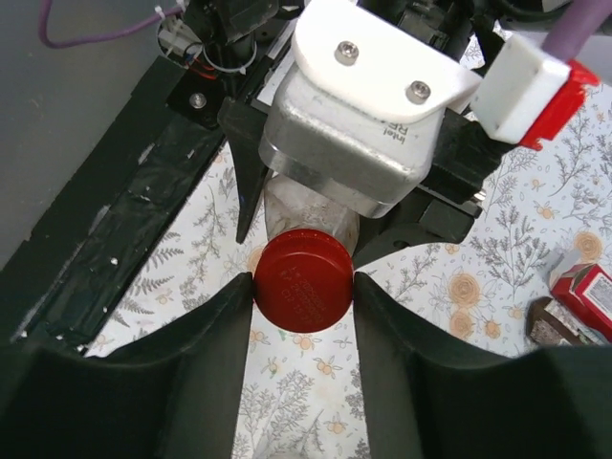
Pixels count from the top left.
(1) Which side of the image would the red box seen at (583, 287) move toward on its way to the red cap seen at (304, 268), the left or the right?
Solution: left
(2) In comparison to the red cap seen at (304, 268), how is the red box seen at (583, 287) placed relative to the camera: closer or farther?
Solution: farther
